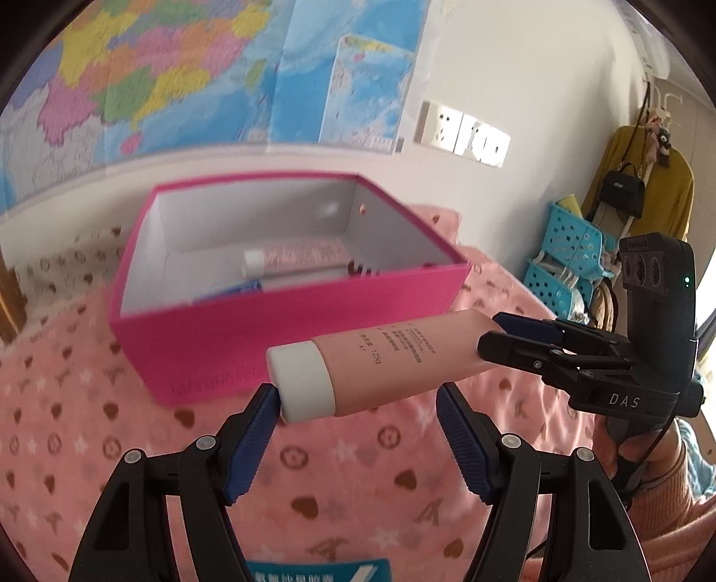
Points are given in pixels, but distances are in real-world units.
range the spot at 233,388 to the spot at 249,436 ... 145 mm
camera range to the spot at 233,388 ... 204 mm
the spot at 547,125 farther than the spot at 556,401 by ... 207 mm
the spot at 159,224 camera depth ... 264 mm
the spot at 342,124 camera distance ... 337 mm
